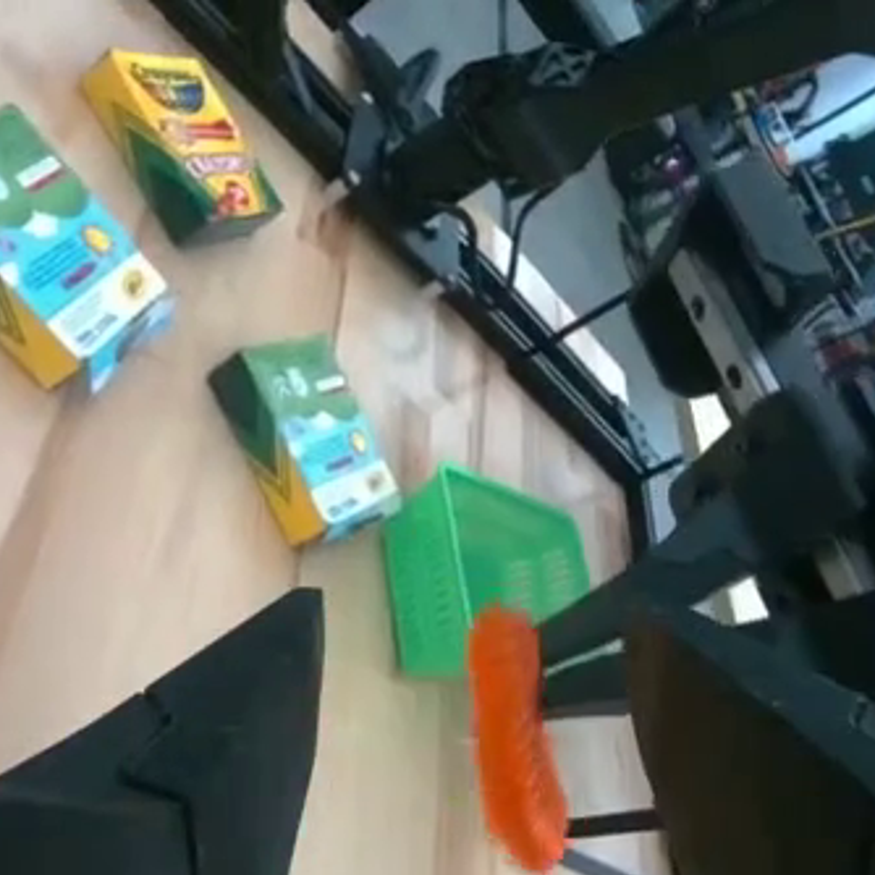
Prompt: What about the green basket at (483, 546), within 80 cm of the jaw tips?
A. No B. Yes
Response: B

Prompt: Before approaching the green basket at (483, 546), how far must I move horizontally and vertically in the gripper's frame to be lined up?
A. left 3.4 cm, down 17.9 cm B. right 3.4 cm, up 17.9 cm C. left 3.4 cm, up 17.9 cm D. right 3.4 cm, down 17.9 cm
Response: D

